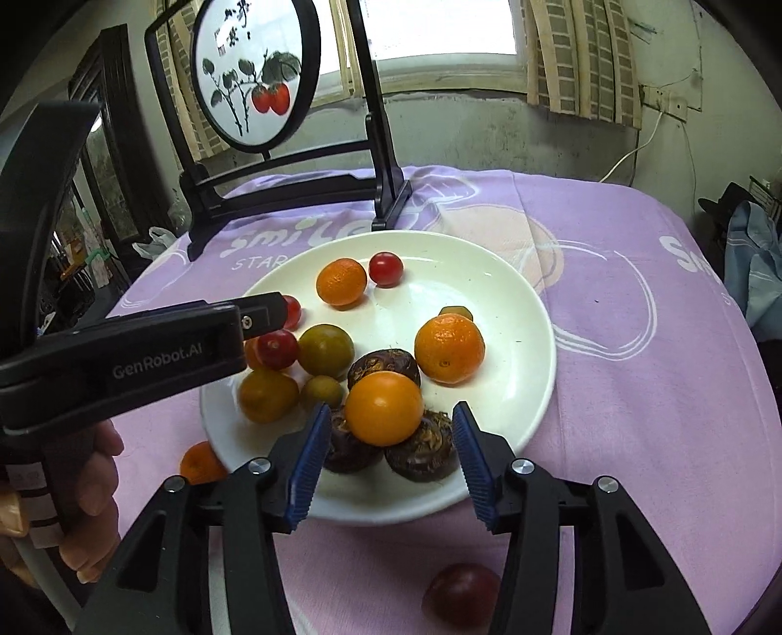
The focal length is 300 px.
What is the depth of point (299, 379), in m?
0.198
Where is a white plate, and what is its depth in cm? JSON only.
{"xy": [446, 272], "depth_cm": 26.2}
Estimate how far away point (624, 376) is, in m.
0.167
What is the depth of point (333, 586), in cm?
12.1
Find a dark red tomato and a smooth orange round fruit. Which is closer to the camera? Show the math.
Dark red tomato: at (386, 267), depth ≈ 25.7 cm
Smooth orange round fruit: at (384, 406), depth ≈ 13.5 cm
Comparison: 13.5 < 25.7
Closer to the camera: smooth orange round fruit
